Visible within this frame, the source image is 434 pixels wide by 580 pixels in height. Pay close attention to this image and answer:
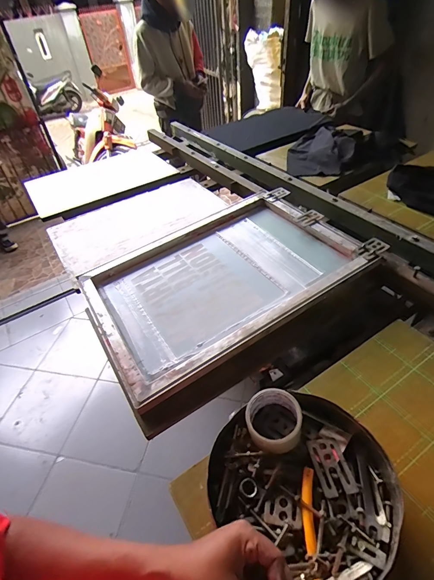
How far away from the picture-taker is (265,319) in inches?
27.51

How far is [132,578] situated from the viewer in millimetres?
310

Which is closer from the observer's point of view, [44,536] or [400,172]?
[44,536]

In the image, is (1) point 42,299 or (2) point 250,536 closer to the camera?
(2) point 250,536

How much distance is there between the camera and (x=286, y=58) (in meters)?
2.089

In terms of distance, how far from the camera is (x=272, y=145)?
1.514 m

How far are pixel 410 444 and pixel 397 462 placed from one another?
1.68 inches

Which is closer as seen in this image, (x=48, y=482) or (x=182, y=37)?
(x=48, y=482)

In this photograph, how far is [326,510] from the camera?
0.444 metres

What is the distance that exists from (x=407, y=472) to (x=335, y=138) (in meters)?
1.303

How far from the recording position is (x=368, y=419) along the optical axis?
0.577m

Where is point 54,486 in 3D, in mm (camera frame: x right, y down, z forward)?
(-708, 856, 1395)

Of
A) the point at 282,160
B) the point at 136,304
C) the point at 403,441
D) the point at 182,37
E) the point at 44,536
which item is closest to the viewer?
the point at 44,536

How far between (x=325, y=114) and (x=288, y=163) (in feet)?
2.045

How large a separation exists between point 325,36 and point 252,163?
2.887ft

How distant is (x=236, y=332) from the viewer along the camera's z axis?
27.02 inches

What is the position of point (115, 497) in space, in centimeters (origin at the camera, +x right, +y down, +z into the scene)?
(-43.0, 88.1, 136.1)

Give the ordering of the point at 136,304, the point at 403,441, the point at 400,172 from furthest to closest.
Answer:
the point at 400,172
the point at 136,304
the point at 403,441

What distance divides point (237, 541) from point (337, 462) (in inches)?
9.45

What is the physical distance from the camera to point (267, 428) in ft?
1.762

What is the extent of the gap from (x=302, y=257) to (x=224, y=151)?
0.782 meters

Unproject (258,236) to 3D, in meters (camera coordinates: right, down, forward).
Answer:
(0.124, -0.161, 0.960)

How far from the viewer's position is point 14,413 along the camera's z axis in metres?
1.593
